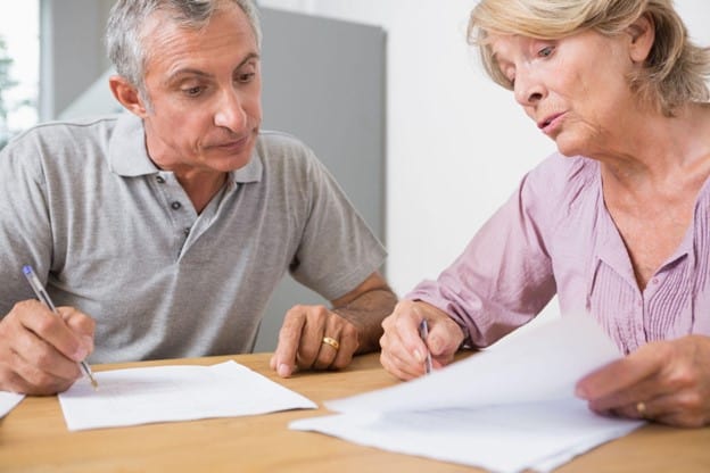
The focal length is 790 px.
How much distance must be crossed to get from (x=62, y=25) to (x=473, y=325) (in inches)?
155

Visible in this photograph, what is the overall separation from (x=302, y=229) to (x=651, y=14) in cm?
78

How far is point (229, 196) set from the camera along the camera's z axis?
1496 millimetres

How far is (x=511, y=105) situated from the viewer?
7.02 feet

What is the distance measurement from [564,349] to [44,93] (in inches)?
174

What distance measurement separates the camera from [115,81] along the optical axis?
150 centimetres

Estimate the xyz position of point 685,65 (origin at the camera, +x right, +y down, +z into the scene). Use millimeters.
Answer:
(488, -253, 1164)

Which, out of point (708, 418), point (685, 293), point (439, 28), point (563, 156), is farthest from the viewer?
point (439, 28)

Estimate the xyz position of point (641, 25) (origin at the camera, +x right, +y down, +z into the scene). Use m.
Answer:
(0.40, -0.30, 1.11)

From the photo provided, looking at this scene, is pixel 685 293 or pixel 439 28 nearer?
pixel 685 293

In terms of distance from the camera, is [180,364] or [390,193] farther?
[390,193]

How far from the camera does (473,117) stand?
2311mm

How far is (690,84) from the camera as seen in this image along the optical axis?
45.2 inches

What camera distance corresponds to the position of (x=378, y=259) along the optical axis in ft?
5.35

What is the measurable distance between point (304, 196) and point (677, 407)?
98 centimetres

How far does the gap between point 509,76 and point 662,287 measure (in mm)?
387

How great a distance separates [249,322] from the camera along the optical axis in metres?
1.54

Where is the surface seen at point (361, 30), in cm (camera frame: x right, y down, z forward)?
(2, -73, 277)

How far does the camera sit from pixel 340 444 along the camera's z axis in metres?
0.71

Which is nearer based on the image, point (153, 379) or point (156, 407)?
point (156, 407)

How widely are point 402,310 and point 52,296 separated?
28.5 inches

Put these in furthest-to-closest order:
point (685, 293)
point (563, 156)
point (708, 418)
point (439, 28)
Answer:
point (439, 28)
point (563, 156)
point (685, 293)
point (708, 418)

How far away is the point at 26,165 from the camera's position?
1397 millimetres
